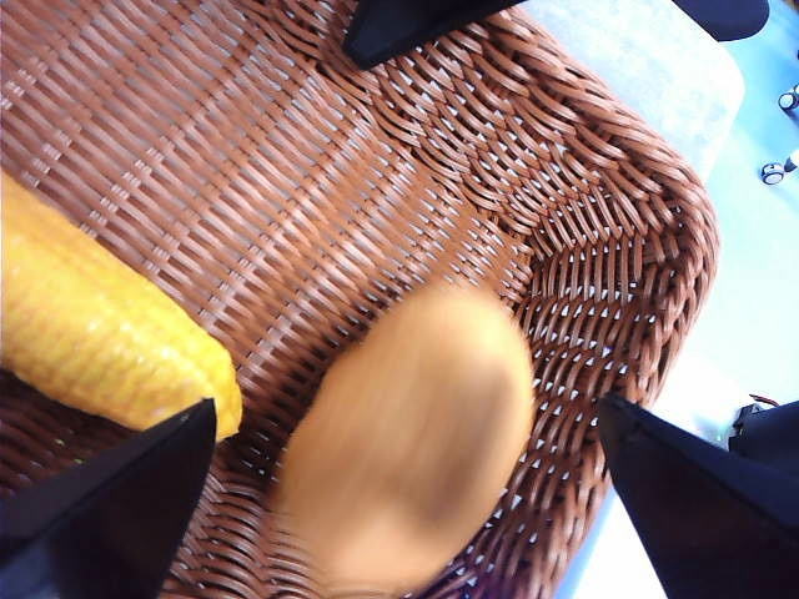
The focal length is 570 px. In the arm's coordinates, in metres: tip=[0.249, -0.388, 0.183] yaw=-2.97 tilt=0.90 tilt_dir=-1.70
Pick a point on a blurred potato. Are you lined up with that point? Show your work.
Blurred potato: at (406, 463)
Where the gripper would land if it went straight down: (320, 487)
Offset right in the image ≈ 0.029 m
Offset up in the image ≈ 0.007 m
Image right, in the arm's axes = (cos(yaw), sin(yaw)) = (cos(-2.97), sin(-2.97)) = (-0.985, -0.171)
Image up, in the arm's axes = (-sin(yaw), cos(yaw)) = (0.171, -0.985)
Move = offset right × image right + offset up × image up = 0.029 × (-0.985, -0.171) + 0.007 × (0.171, -0.985) = (-0.027, -0.012) m
New position = tip + move = (0.249, -0.388) + (-0.027, -0.012) = (0.222, -0.400) m
Distance to move = √((-0.027)² + (-0.012)²) = 0.030 m
Lined up (within 0.02 m)? 0.030 ≥ 0.02, so no
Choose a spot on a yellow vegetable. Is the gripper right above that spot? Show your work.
Yellow vegetable: at (101, 338)
Where the gripper would land if it went straight down: (320, 487)
Offset right in the image ≈ -0.080 m
Offset up in the image ≈ 0.040 m
Image right, in the arm's axes = (cos(yaw), sin(yaw)) = (cos(-2.97), sin(-2.97)) = (-0.985, -0.171)
Image up, in the arm's axes = (-sin(yaw), cos(yaw)) = (0.171, -0.985)
Move = offset right × image right + offset up × image up = -0.080 × (-0.985, -0.171) + 0.040 × (0.171, -0.985) = (0.086, -0.026) m
New position = tip + move = (0.249, -0.388) + (0.086, -0.026) = (0.335, -0.414) m
Distance to move = √(0.086² + (-0.026)²) = 0.090 m
Lined up (within 0.02 m)? 0.090 ≥ 0.02, so no
